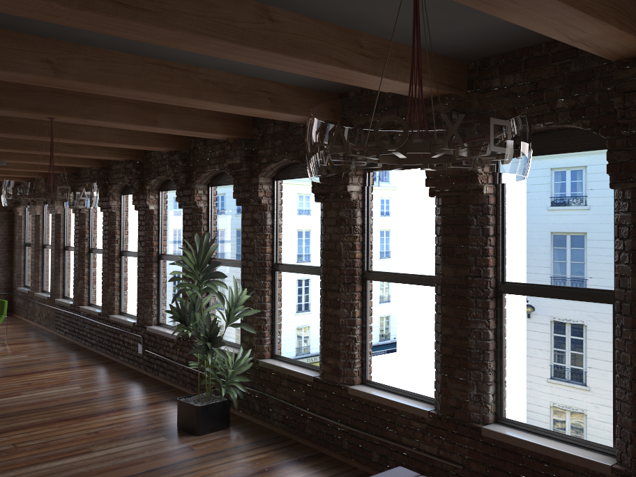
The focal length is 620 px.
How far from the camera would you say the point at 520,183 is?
14.8 feet

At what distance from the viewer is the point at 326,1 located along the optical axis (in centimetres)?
336

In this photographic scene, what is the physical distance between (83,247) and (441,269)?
27.7 ft

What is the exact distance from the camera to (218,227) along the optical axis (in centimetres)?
791

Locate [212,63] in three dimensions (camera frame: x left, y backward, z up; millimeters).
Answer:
(809, -4704, 1338)

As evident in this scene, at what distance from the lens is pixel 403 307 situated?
5.39 m

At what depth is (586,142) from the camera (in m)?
4.06

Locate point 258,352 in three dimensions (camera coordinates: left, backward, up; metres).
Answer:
(0.66, -6.92, -1.26)

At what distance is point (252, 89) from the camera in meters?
5.11

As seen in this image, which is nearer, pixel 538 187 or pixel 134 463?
pixel 538 187

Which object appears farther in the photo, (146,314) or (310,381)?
(146,314)

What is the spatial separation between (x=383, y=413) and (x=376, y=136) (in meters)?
3.94

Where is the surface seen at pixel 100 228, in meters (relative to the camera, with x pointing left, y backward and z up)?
(3.90, -11.15, 0.18)

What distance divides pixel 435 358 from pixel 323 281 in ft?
4.75

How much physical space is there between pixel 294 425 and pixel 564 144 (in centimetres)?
384

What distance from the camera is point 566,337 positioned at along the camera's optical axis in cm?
421

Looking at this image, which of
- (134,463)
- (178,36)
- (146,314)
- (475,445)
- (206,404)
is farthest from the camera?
(146,314)

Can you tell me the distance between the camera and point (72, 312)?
460 inches

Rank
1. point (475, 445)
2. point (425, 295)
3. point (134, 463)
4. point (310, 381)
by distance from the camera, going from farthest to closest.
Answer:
point (310, 381) → point (134, 463) → point (425, 295) → point (475, 445)

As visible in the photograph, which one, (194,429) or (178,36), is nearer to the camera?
(178,36)

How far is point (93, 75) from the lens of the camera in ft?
14.1

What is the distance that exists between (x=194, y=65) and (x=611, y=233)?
3245 mm

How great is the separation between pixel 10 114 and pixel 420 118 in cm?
477
